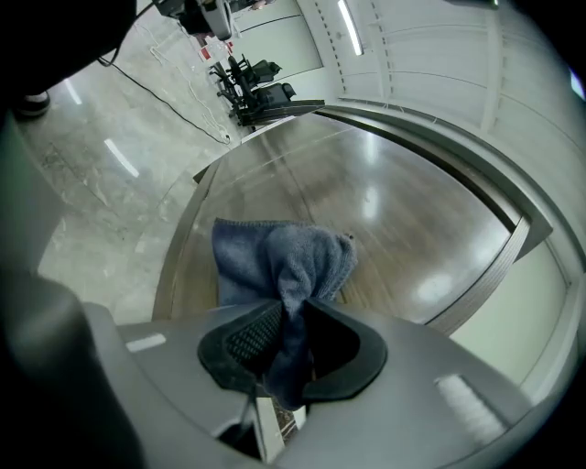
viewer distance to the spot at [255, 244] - 0.126 meters
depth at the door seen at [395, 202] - 0.130 meters
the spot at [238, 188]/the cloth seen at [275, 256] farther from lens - the spot at [238, 188]
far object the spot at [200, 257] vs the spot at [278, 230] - the spot at [200, 257]
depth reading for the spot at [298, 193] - 0.195 meters
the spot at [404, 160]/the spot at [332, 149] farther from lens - the spot at [332, 149]
